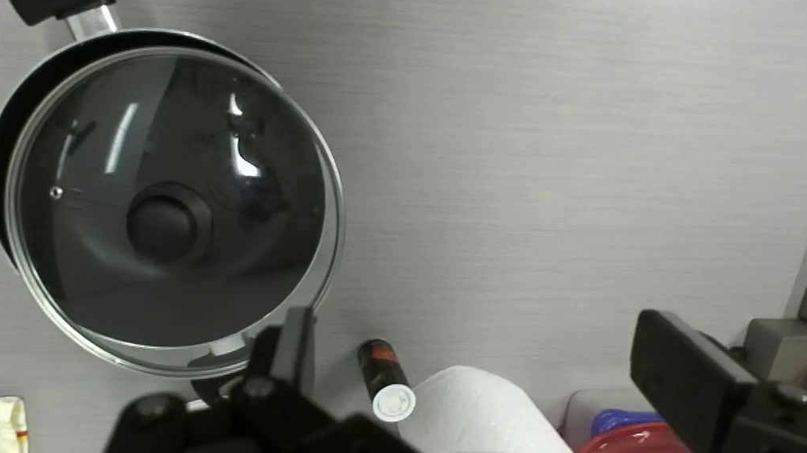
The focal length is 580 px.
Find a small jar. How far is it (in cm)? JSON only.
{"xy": [380, 365], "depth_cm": 55.9}
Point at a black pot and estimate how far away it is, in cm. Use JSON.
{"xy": [25, 106], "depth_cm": 39.6}
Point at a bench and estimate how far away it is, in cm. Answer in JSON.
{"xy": [527, 175], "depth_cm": 58.2}
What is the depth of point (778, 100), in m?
0.593
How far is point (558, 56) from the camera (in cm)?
54.3
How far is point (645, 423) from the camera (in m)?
0.621
